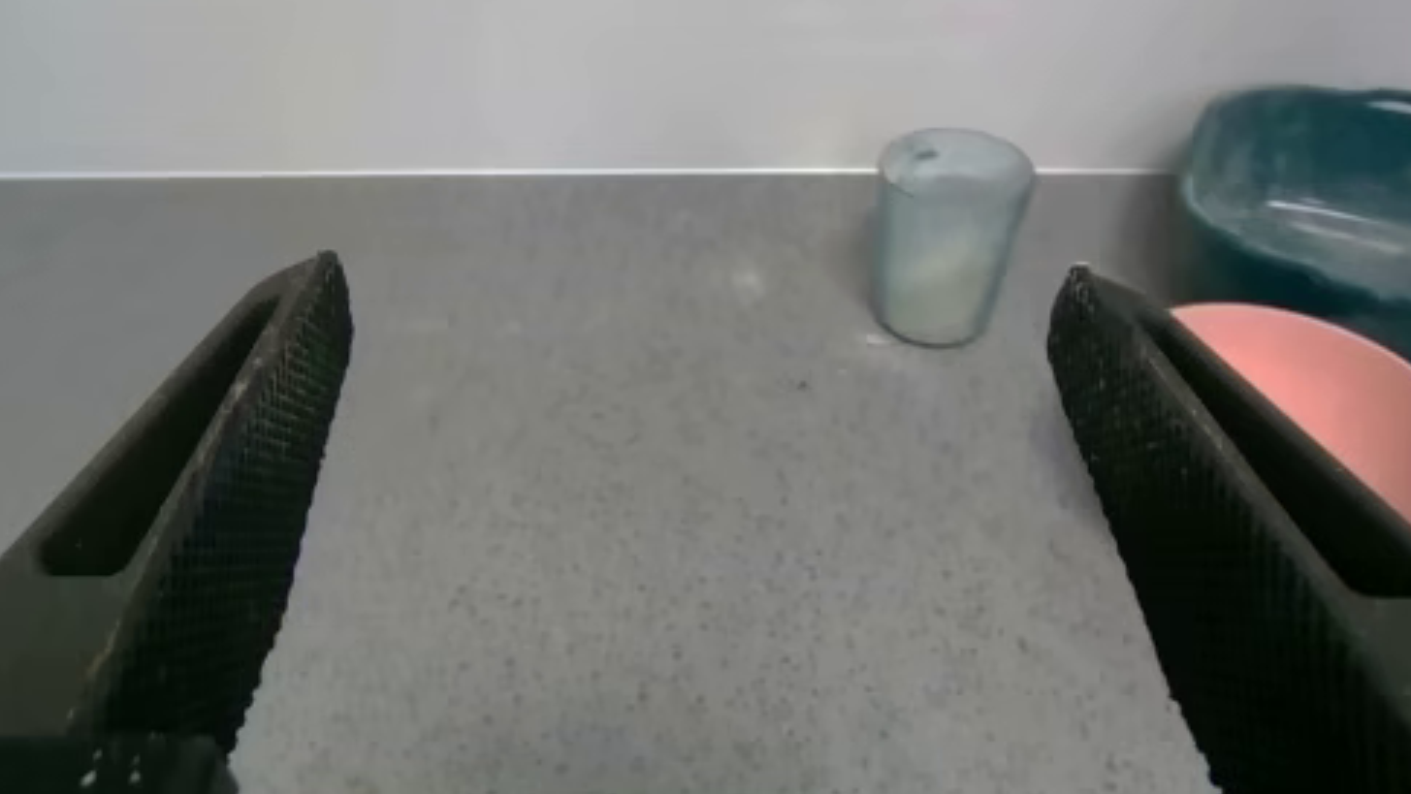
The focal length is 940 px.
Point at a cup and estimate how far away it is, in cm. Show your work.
Pixel: (955, 239)
Endpoints: (921, 346), (965, 129)
Size in pixels = √((965 − 921)² + (346 − 129)²) = 221 px
True size ≈ 13.2 cm
Depth = focal length × true size / size in pixels = 940 × 13.2 / 221 = 56.1 cm
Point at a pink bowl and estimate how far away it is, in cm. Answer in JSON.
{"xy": [1351, 405], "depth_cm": 44.6}
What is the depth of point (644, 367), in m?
0.580
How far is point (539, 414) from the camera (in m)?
0.556
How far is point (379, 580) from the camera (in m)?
0.475
